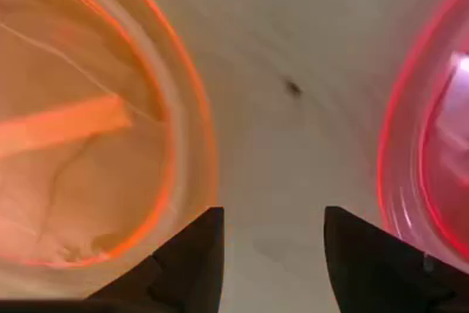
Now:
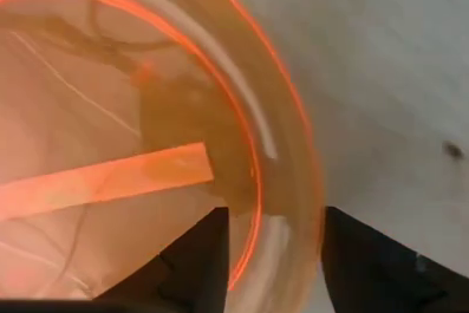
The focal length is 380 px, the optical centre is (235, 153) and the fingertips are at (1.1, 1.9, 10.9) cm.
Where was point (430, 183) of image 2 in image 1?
[280, 118]
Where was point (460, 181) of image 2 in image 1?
[300, 114]
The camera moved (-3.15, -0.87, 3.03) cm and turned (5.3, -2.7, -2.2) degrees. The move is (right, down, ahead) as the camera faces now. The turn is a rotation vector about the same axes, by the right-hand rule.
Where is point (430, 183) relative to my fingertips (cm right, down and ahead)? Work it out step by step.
In image 1: (280, 118)
Lens distortion: small
With the camera's turn undone = (280, 118) rotated by (-5.3, 2.7, 2.2) degrees = (299, 155)
Parallax in x = 299 - 430 = -131 px
Pixels from centre = 299 - 235 = 64 px
Depth = (focal length * move right - pixels from centre * move ahead) / parallax = (380 * (-3.15) - 64 * 3.03) / (-131) = (-1197 - 193.92) / (-131) = -1390.92 / (-131) = 10.6 cm
Right of the camera = (x - centre x) * depth / focal length = (430 - 235) * 10.6 / 380 = 5.4 cm
Down from the camera = (y - centre y) * depth / focal length = (183 - 153) * 10.6 / 380 = 0.8 cm
Offset = (right, down, depth) - fingertips = (5.4, 0.8, 10.6) - (1.1, 1.9, 10.9) = (4.3, -1.1, -0.3) cm
Between the fingers? maybe
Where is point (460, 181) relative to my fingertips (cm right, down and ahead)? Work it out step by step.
In image 1: (300, 114)
Lens distortion: small
With the camera's turn undone = (300, 114) rotated by (-5.3, 2.7, 2.2) degrees = (319, 152)
Parallax in x = 319 - 460 = -141 px
Pixels from centre = 319 - 235 = 84 px
Depth = (focal length * move right - pixels from centre * move ahead) / parallax = (380 * (-3.15) - 84 * 3.03) / (-141) = (-1197 - 254.52) / (-141) = -1451.52 / (-141) = 10.3 cm
Right of the camera = (x - centre x) * depth / focal length = (460 - 235) * 10.3 / 380 = 6.1 cm
Down from the camera = (y - centre y) * depth / focal length = (181 - 153) * 10.3 / 380 = 0.8 cm
Offset = (right, down, depth) - fingertips = (6.1, 0.8, 10.3) - (1.1, 1.9, 10.9) = (5.0, -1.1, -0.6) cm
Between the fingers? no
